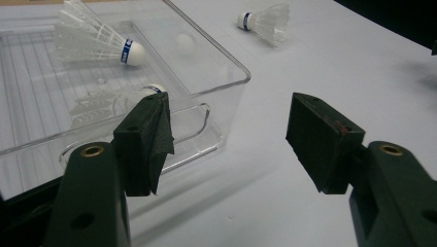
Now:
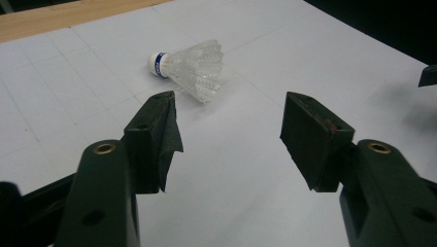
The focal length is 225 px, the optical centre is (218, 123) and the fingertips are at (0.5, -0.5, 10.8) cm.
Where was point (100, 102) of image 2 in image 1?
[208, 34]
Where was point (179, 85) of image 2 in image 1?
[259, 34]
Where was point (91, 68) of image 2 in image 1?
[199, 18]
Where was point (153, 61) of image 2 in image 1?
[242, 17]
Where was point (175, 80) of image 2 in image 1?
[257, 29]
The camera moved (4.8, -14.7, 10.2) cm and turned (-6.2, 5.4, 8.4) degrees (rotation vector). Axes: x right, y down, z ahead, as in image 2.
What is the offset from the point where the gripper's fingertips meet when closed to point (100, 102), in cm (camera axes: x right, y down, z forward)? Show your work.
Same point in image 1: (208, 34)
Lens distortion: small
With the camera's turn undone = (208, 34) rotated by (6.2, -5.4, -8.4) degrees = (170, 8)
Disparity in y = 8 − 102 = -94 px
Pixels from centre = 8 − 123 = -115 px
Depth = (focal length × move down − pixels from centre × move ahead) / disparity = (225 × (-14.7) − (-115) × 10.2) / (-94) = (-3307.5 − (-1173)) / (-94) = -2134.5 / (-94) = 22.7 cm
Right of the camera ≈ -12.0 cm
Down from the camera ≈ -2.2 cm
From the fingertips = (right, down, depth) − fingertips = (-12.0, -2.2, 22.7) − (0.5, -0.5, 10.8) = (-12.5, -1.7, 11.9) cm
Is that point where the fingertips would close? no
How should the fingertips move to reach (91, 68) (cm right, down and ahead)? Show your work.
Same point in image 1: (199, 18)
Lens distortion: small
With the camera's turn undone = (199, 18) rotated by (6.2, -5.4, -8.4) degrees = (157, -9)
Disparity in y = -9 − 68 = -77 px
Pixels from centre = -9 − 123 = -132 px
Depth = (focal length × move down − pixels from centre × move ahead) / disparity = (225 × (-14.7) − (-132) × 10.2) / (-77) = (-3307.5 − (-1346.4)) / (-77) = -1961.1 / (-77) = 25.5 cm
Right of the camera ≈ -14.6 cm
Down from the camera ≈ -6.4 cm
From the fingertips = (right, down, depth) − fingertips = (-14.6, -6.4, 25.5) − (0.5, -0.5, 10.8) = (-15.1, -5.9, 14.7) cm
Is that point where the fingertips would close? no
